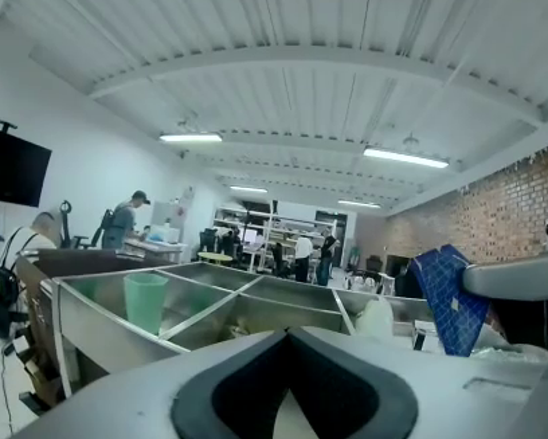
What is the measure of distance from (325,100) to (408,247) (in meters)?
3.44

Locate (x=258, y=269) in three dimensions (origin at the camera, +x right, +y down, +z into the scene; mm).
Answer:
(-371, 1191, 4751)

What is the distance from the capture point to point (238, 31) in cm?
139.9

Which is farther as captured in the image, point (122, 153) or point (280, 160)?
point (280, 160)

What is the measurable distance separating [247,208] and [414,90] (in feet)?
13.35

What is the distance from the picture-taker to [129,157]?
3.06 metres

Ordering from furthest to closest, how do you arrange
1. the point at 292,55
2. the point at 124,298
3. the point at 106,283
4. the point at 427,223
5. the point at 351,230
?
the point at 351,230
the point at 427,223
the point at 292,55
the point at 124,298
the point at 106,283

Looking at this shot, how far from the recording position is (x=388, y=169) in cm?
353.8

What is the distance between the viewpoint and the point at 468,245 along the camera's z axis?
2168 millimetres

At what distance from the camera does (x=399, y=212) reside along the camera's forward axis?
435.6 cm

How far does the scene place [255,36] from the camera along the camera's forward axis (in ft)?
4.73

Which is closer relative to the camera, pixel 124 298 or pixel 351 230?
pixel 124 298

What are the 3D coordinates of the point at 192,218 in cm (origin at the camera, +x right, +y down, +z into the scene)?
(-199.8, -3.1, 479.6)

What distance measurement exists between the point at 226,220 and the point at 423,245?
4238 millimetres

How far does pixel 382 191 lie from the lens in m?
4.06

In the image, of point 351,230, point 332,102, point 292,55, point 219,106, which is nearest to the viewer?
point 292,55

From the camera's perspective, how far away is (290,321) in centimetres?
34.1

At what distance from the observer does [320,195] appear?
14.808ft

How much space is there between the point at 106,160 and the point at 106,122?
1.957 feet

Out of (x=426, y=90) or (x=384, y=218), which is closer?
(x=426, y=90)

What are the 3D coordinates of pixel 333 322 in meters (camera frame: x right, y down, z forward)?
(0.104, 0.183, 0.325)

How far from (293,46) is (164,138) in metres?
2.42

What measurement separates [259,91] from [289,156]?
5.749 ft
